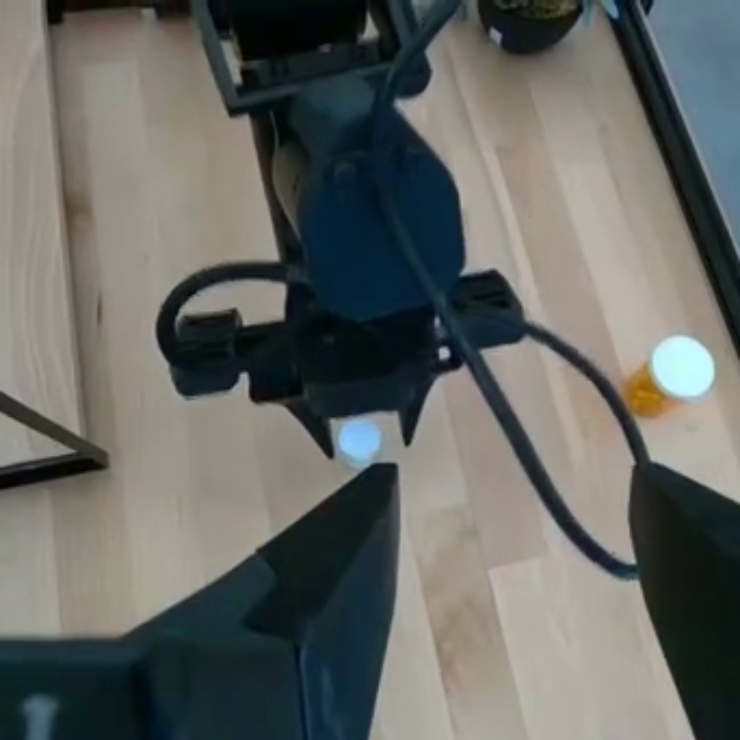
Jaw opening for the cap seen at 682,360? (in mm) 44 mm
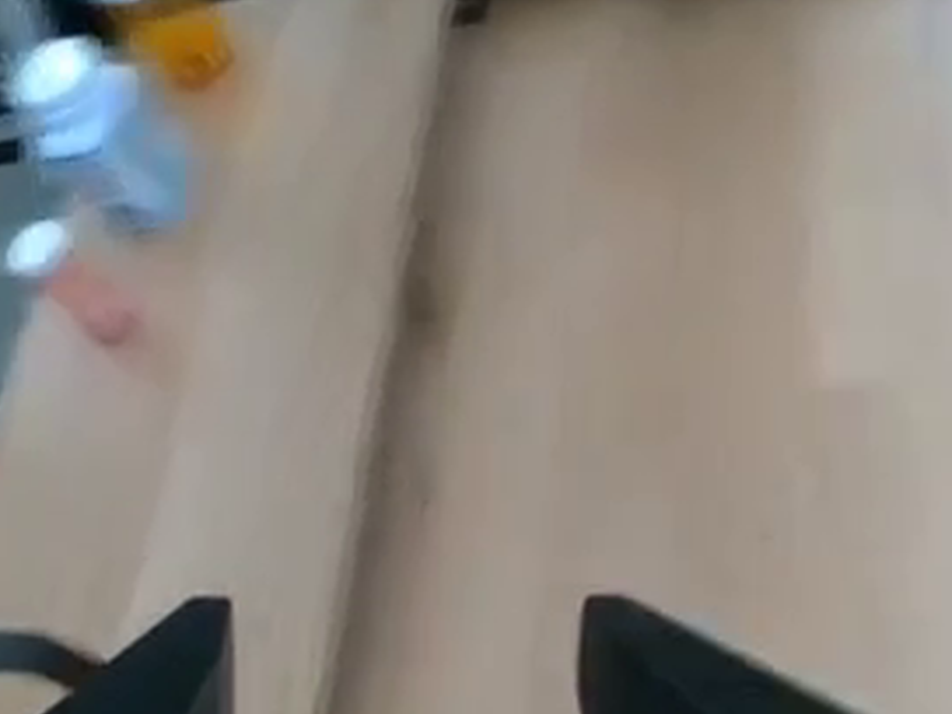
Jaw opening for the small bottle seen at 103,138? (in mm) 60 mm
